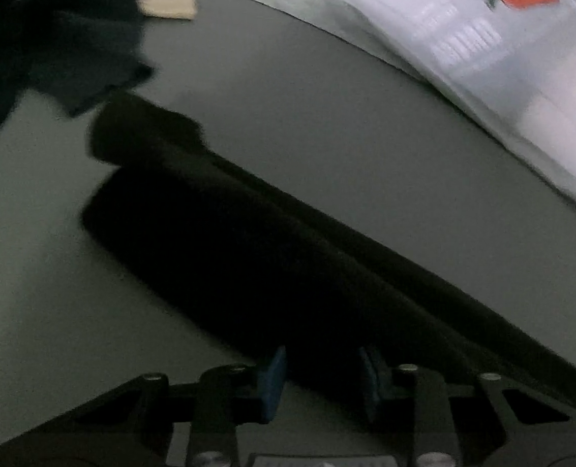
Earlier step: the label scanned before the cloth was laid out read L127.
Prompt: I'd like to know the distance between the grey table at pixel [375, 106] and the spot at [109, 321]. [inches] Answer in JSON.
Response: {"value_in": 10.4}

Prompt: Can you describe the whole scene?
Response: A long, dark piece of cloth stretches diagonally across a plain grey surface. More dark material sits in the upper left corner, and a pale, shiny sheet that looks like plastic covers the upper right corner. The dark jaws of a gripper reach in from the bottom edge.

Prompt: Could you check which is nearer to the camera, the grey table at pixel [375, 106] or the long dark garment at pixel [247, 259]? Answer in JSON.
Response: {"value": "long dark garment"}

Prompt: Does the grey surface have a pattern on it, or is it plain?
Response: The grey surface looks plain, with no visible pattern.

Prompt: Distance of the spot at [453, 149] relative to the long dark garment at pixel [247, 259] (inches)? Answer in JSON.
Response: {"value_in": 8.9}

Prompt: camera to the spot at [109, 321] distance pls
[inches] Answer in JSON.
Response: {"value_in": 6.7}

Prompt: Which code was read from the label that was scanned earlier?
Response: L127

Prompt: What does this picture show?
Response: A long piece of dark fabric lies folded over on a plain grey surface, with a gripper's dark jaws at the bottom edge and pale, shiny plastic-like material in the upper right corner.

